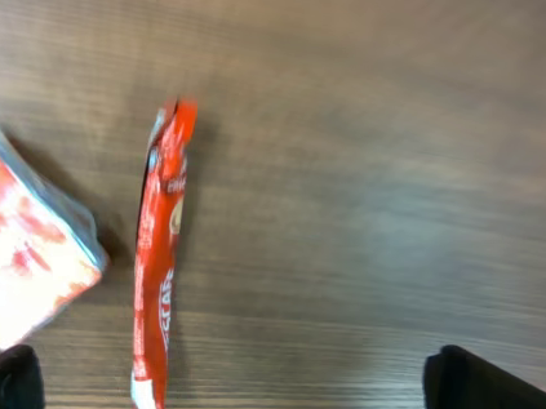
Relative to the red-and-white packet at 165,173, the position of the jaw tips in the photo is lower.
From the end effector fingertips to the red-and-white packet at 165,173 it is 9.5 cm.
